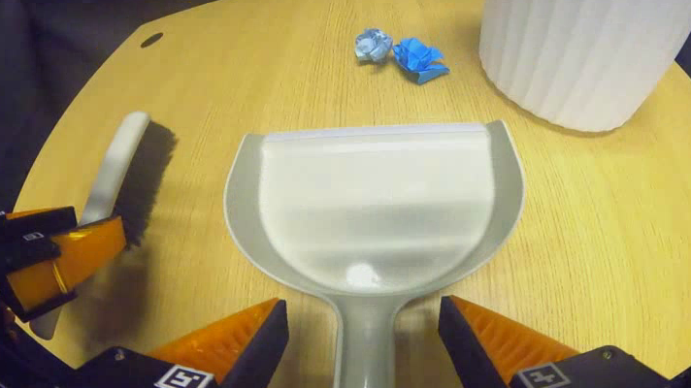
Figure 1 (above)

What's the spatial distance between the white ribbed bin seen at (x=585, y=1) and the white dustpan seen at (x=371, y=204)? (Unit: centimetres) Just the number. 21.9
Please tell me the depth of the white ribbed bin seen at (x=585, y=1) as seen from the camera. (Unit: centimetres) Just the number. 11.0
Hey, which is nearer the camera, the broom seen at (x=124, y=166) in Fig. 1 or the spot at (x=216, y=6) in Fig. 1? broom seen at (x=124, y=166) in Fig. 1
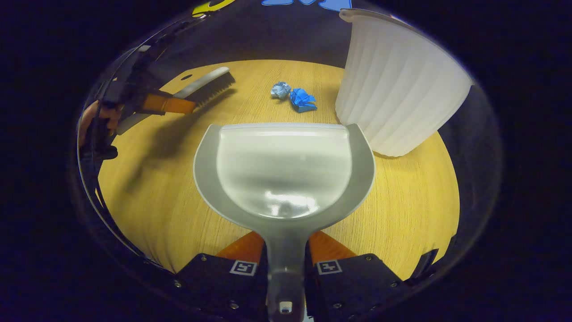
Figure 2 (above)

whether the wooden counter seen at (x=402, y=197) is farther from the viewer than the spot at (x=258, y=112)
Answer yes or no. no
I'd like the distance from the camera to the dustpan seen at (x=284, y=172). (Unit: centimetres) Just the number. 16.7
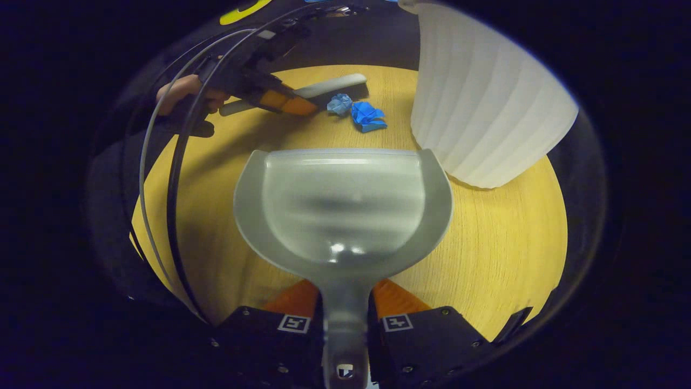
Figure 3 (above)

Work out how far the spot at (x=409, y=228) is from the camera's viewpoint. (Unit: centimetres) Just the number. 15.4
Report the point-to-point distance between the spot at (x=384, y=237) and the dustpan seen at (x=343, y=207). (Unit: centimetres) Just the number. 5.0
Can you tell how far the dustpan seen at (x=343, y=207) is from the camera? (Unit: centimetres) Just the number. 16.7
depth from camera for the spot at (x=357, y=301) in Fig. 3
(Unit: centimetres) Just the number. 10.0
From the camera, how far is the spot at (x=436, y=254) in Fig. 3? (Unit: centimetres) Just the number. 14.9
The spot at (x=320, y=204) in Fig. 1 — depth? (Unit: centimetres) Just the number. 22.5
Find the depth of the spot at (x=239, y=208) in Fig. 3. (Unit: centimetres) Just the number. 13.9
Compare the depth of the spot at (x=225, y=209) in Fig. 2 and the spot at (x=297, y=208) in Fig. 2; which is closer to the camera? spot at (x=225, y=209) in Fig. 2
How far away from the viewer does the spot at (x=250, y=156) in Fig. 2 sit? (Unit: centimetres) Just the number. 17.6
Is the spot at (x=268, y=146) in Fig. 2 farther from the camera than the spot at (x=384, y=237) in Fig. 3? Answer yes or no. yes
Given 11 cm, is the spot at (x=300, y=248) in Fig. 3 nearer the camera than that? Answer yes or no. no
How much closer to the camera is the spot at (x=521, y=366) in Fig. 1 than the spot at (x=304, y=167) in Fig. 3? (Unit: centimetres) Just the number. 10.9
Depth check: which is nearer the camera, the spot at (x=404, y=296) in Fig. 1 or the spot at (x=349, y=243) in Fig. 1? spot at (x=404, y=296) in Fig. 1
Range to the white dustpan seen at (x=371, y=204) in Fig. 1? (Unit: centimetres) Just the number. 21.9
